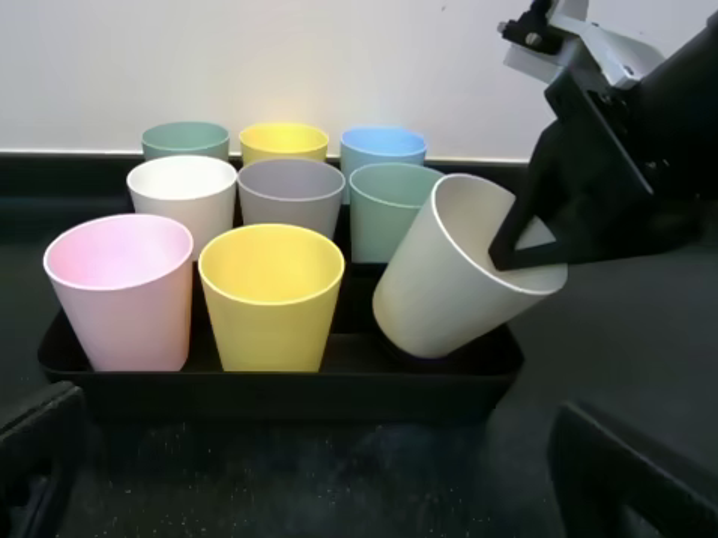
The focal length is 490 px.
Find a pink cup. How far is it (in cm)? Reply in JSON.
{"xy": [117, 268], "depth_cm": 29.5}
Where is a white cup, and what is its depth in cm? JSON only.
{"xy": [445, 295], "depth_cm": 23.3}
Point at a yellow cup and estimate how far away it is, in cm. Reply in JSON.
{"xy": [271, 263], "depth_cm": 29.1}
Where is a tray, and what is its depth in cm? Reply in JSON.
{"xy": [374, 383], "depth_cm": 25.5}
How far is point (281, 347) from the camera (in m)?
0.25
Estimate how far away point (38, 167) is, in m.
0.50
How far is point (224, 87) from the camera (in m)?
0.47
